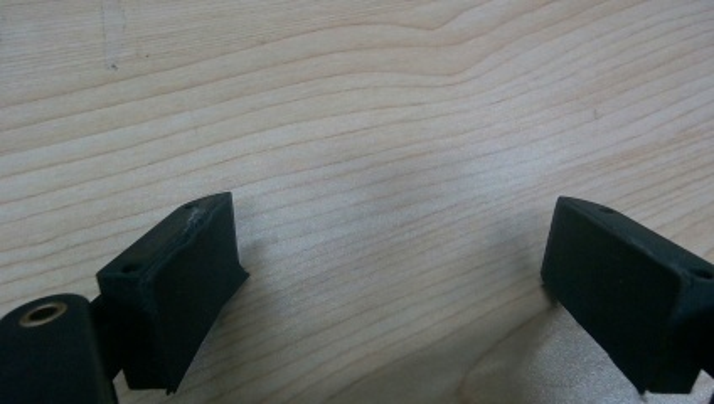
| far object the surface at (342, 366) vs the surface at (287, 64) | The surface at (287, 64). |
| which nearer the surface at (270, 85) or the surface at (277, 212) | The surface at (277, 212). |
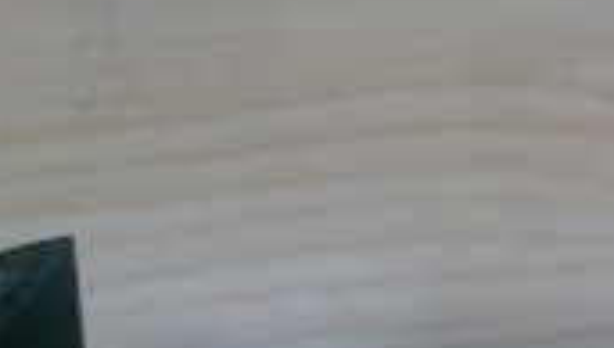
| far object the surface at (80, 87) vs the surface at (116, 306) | The surface at (80, 87). |
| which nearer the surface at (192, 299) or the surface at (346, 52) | The surface at (192, 299). |
